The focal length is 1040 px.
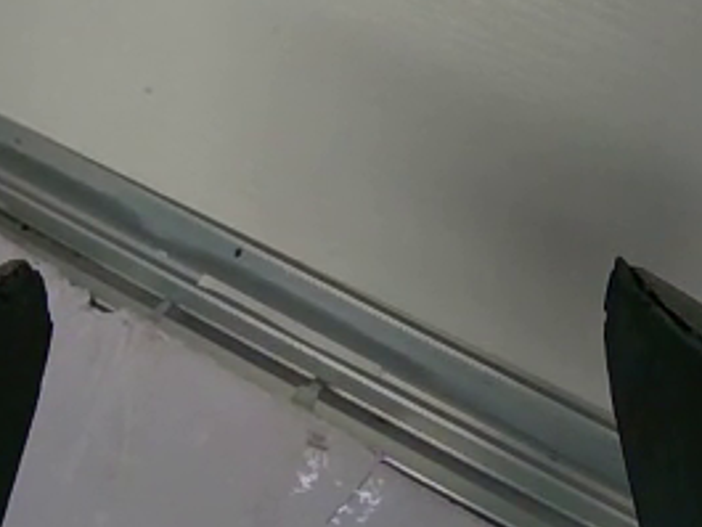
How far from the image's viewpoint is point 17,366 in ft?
0.453

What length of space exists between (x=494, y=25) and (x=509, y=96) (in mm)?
22

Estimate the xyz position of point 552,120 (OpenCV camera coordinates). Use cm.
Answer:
(5.8, -4.2, 29.6)

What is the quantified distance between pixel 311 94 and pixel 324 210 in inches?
1.59

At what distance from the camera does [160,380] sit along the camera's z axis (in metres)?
0.401

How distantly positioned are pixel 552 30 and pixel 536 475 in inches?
6.19

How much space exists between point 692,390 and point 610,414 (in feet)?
0.764

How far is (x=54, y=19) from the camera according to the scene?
1.146 feet

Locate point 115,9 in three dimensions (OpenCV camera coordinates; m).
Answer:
(-0.078, -0.084, 0.337)

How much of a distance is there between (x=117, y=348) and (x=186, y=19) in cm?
13.8

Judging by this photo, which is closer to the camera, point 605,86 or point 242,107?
point 605,86

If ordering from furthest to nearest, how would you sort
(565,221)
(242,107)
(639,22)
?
1. (242,107)
2. (565,221)
3. (639,22)

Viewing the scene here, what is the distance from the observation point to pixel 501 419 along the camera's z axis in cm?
35.5

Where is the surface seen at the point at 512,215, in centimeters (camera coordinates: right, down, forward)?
(4.9, -1.5, 31.6)

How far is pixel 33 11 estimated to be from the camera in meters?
0.351

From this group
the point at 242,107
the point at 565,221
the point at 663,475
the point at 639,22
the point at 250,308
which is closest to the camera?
the point at 663,475

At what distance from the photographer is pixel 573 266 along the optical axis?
1.036 feet

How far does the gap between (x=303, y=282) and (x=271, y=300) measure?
20 millimetres

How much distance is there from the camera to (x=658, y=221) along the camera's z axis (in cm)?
29.8

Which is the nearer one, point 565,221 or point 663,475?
point 663,475

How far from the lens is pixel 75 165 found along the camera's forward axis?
383mm

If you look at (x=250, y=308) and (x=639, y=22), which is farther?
(x=250, y=308)

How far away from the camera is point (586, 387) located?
33.4cm
